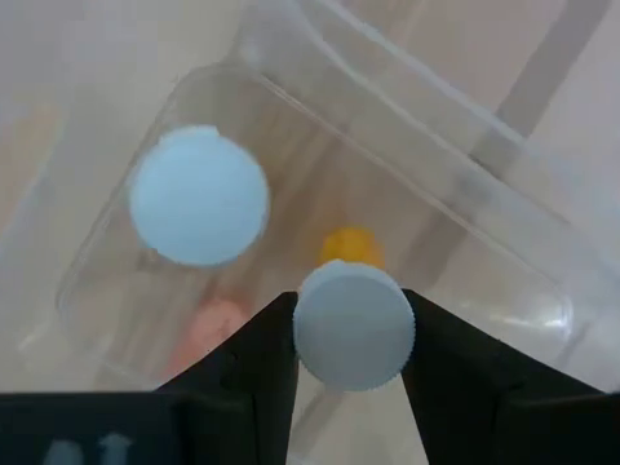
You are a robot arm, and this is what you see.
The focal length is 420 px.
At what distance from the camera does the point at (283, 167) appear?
That's 146 millimeters.
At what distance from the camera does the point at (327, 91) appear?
That's 142 millimeters.
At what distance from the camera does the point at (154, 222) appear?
That's 82 millimeters.
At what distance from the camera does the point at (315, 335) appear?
That's 85 millimeters.
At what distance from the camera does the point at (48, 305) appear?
That's 150 millimeters.
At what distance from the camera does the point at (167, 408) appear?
That's 35 millimeters.
